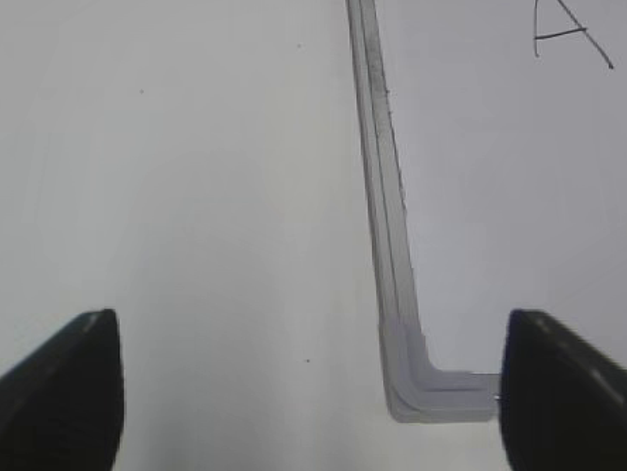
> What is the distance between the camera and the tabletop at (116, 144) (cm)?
45.4cm
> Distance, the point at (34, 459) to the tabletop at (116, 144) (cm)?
39.0cm
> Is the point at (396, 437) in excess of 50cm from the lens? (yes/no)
no
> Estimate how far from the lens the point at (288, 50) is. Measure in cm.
49.6cm
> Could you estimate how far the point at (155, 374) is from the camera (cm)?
37.2cm
